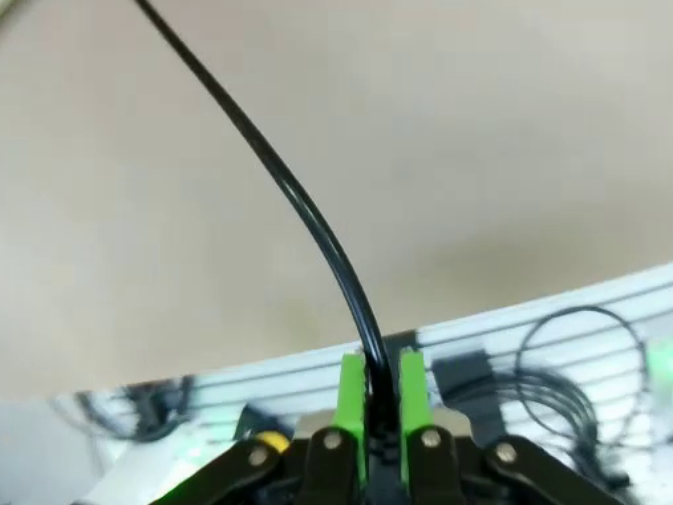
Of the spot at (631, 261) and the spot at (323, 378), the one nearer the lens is the spot at (631, 261).
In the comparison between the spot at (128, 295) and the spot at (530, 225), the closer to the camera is the spot at (530, 225).
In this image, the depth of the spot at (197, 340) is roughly 40.9 centimetres.
